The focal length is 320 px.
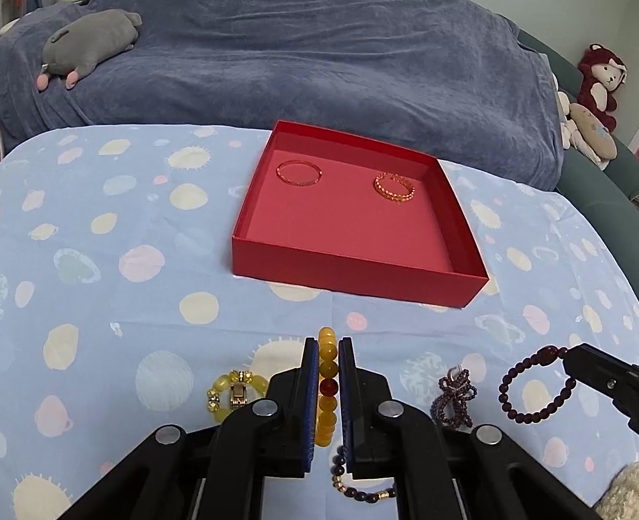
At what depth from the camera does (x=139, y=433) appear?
0.175 meters

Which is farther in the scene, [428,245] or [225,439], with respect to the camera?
[428,245]

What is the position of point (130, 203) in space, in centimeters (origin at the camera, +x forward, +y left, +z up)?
(32.1, 22.1, 6.6)

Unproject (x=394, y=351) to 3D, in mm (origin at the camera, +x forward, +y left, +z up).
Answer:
(258, -64, -78)

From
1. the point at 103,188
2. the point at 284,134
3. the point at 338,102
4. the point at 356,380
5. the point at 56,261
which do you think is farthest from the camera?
the point at 338,102

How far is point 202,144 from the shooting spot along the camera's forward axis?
42.9cm

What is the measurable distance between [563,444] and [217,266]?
0.402 m

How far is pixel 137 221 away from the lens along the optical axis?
1.002ft

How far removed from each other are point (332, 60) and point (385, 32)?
0.908 feet

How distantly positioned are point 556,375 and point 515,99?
1302mm

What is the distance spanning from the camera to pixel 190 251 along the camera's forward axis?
29.5cm

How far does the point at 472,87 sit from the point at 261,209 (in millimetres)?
1220

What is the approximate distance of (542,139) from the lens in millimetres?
1040

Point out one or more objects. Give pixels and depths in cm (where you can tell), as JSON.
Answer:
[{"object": "yellow bead bracelet", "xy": [328, 383]}, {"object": "open red tray", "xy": [353, 272], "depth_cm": 27.5}, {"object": "pale blue cloth", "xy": [121, 290], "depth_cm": 24.8}, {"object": "yellow-and-gold trinket", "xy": [232, 391], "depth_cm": 21.0}]

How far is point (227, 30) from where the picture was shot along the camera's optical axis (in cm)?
94.7

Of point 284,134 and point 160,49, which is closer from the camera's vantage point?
point 284,134

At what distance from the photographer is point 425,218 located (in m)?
0.404

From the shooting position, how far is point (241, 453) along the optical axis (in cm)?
6.1
